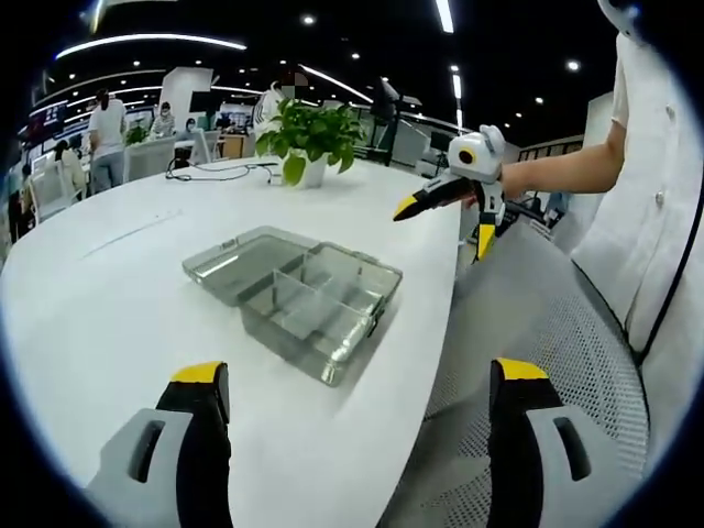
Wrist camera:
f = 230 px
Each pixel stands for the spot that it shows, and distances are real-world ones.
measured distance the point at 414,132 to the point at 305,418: 234.9 in
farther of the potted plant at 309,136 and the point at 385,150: the point at 385,150
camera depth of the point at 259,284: 8.6 in
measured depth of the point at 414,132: 193.1 in
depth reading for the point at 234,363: 7.0 in
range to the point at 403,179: 52.8 in
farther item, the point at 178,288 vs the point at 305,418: the point at 178,288
